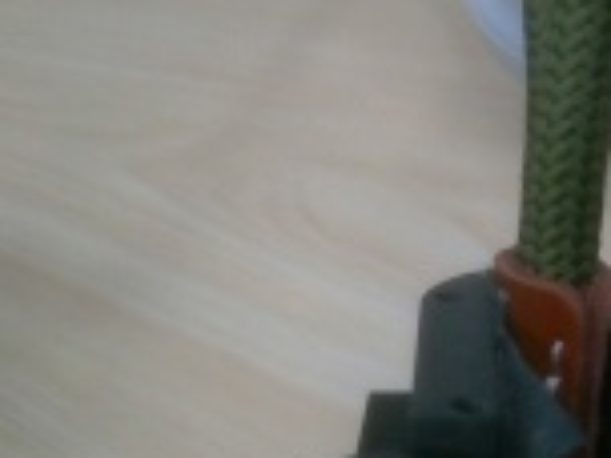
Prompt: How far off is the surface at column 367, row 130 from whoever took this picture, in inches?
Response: I'd estimate 12.6 inches.

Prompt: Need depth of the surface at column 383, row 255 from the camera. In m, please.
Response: Maybe 0.282 meters.

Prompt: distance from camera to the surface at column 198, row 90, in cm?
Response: It's roughly 38.4 centimeters from the lens.

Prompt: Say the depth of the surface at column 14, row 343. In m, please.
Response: Estimated at 0.347 meters.

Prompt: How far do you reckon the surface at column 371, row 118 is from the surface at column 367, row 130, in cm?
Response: About 0.6 centimeters.

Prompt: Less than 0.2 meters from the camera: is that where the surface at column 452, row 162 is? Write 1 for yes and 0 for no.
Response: 0

